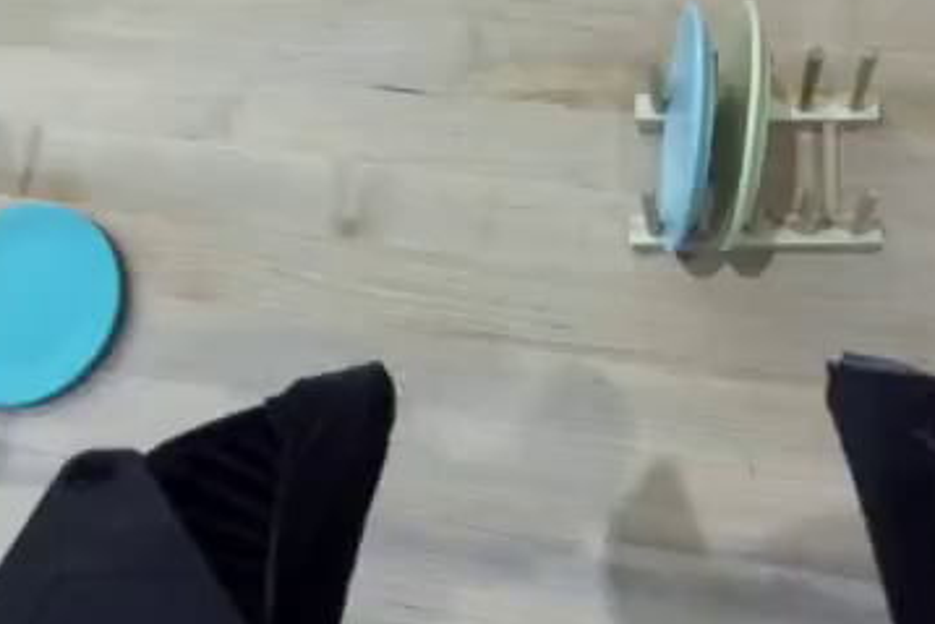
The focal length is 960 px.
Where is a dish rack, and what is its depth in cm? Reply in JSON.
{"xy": [834, 142], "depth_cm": 50.0}
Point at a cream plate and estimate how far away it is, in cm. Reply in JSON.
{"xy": [750, 116], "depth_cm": 39.1}
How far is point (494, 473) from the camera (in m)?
0.48
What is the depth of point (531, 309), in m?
0.50
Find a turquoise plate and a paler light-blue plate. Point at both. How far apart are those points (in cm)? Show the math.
Turquoise plate: pixel (24, 304), depth ≈ 52.9 cm
Paler light-blue plate: pixel (688, 116), depth ≈ 42.5 cm
Offset in the image plane ≈ 36.8 cm
Depth offset = 52.9 - 42.5 = 10.4 cm
Distance = sqrt(offset in the image plane^2 + depth offset^2) = sqrt(36.8^2 + 10.4^2) = 38.2 cm
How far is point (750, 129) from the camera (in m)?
0.39
